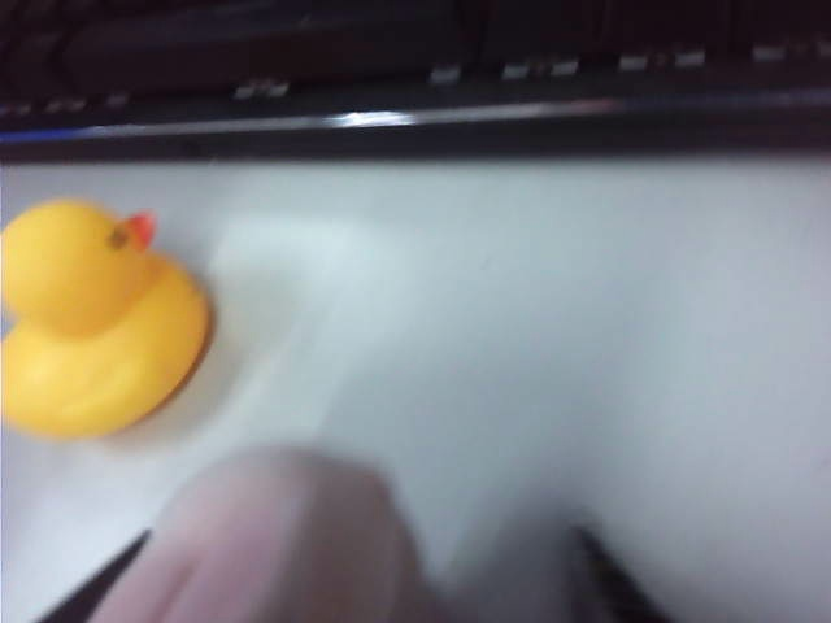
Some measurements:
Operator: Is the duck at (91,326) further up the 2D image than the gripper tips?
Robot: yes
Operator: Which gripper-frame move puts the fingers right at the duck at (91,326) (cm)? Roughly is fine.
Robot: 6 left / 1 up / 4 forward
